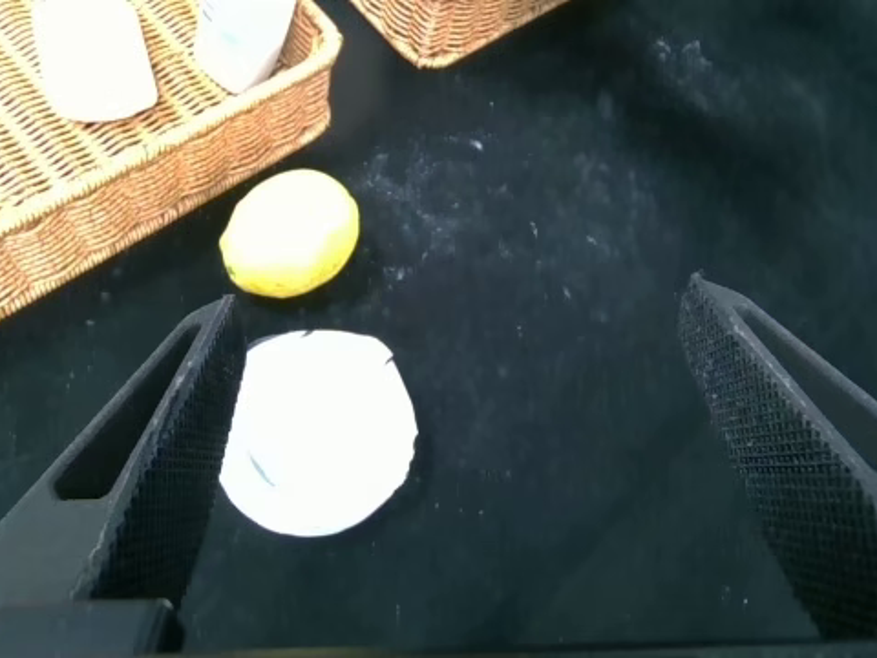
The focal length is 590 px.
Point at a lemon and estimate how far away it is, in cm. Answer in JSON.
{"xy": [293, 229], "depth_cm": 31.4}
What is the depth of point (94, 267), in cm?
33.5
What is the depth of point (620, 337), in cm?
38.4
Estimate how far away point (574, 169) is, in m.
0.434
